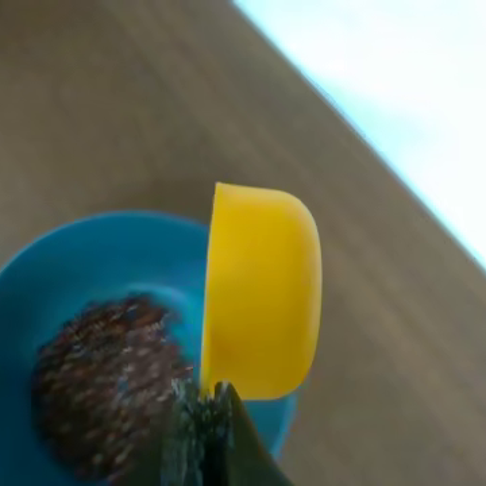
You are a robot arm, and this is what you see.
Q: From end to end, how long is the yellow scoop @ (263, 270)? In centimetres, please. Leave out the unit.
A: 5.6
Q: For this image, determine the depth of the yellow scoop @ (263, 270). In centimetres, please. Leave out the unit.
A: 10.7
